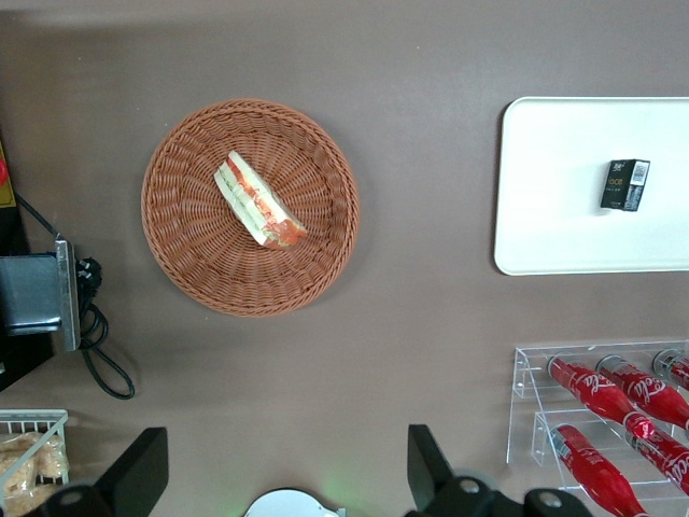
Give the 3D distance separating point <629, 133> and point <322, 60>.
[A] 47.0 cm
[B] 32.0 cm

A

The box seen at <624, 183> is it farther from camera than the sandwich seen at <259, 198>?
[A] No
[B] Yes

B

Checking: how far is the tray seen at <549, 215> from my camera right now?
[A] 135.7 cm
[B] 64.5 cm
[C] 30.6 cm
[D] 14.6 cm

B

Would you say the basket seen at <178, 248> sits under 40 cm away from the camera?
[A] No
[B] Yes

A

